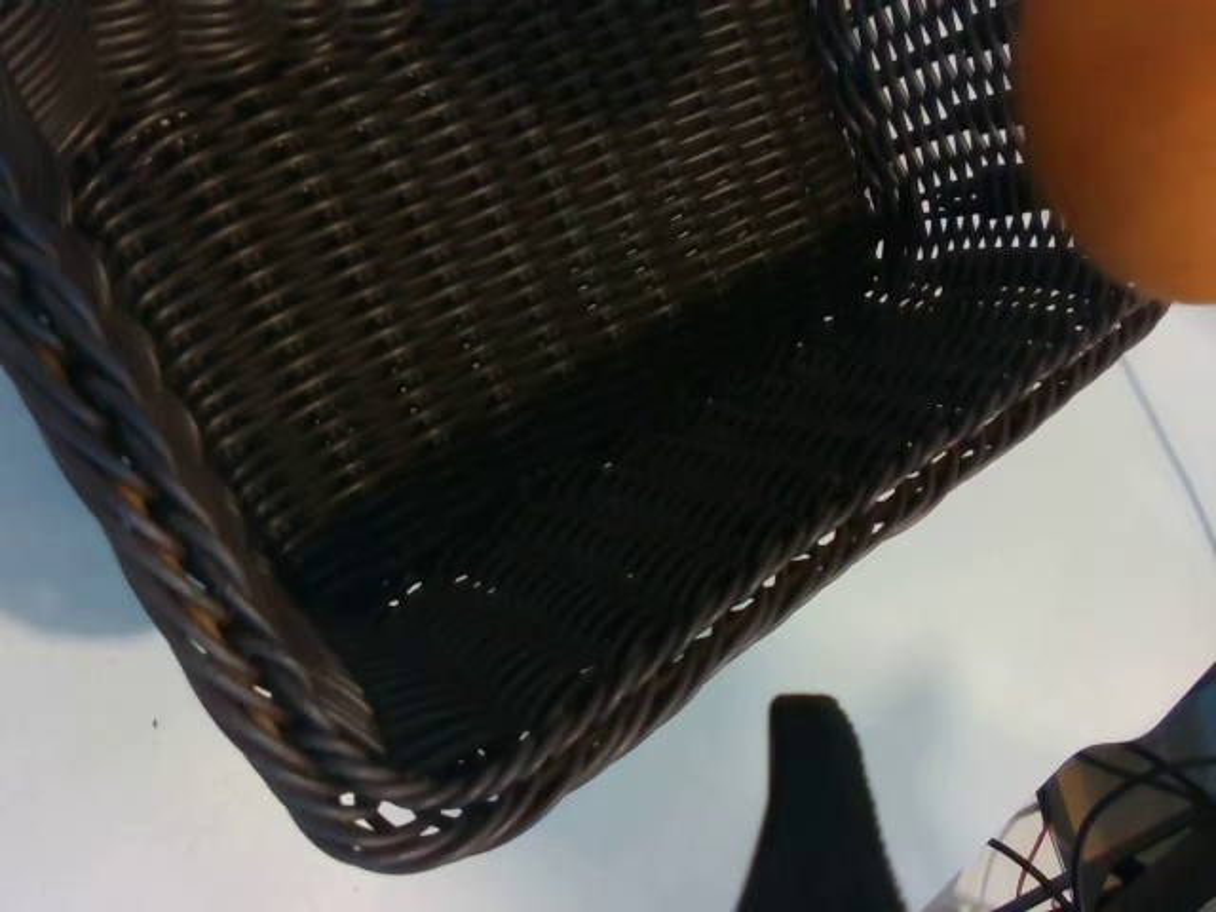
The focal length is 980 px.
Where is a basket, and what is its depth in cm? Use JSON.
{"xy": [475, 352], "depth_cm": 30.8}
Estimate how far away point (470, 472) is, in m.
0.309
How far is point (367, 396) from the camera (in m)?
0.290
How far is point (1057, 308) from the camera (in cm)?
31.8
